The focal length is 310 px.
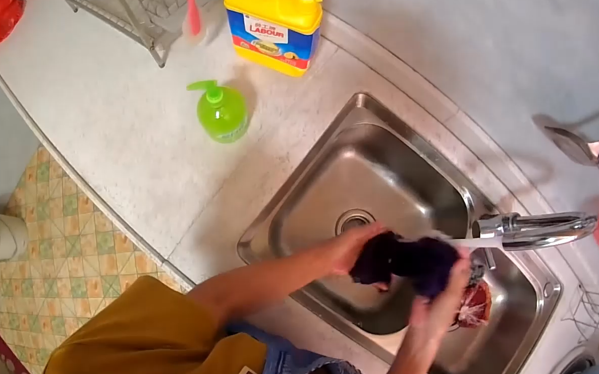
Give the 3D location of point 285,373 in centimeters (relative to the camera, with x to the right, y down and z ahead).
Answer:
(-1.1, 16.8, 24.5)

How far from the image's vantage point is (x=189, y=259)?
0.517 metres

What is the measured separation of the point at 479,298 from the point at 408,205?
348 mm

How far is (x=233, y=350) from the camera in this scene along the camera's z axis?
0.796 ft

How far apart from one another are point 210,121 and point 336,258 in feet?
1.003

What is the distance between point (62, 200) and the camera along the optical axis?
129.1 cm

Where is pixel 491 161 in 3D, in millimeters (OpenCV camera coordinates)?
(407, -59, 567)

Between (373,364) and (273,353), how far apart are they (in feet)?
1.141

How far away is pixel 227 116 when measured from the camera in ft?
1.575

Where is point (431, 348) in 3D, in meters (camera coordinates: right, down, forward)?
(0.178, 0.209, 0.342)

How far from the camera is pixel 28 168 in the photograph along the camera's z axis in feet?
4.259

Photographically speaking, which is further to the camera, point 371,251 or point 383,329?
point 383,329

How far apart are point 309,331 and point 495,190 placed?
0.483m

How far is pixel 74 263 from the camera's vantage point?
1240 millimetres

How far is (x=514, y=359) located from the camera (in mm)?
558

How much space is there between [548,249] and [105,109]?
1.070m

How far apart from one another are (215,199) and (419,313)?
38.1cm

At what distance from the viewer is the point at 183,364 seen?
18.0 cm

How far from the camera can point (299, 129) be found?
0.560 metres
